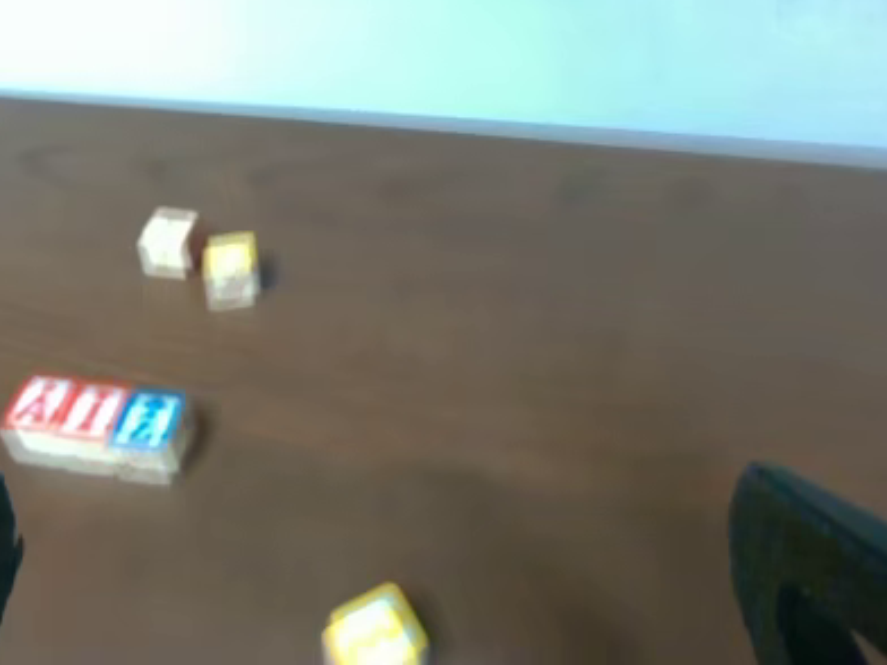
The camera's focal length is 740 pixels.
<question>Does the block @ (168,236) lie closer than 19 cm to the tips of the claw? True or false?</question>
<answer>false</answer>
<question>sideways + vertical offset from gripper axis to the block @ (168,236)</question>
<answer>left: 12.9 cm, down: 12.0 cm</answer>
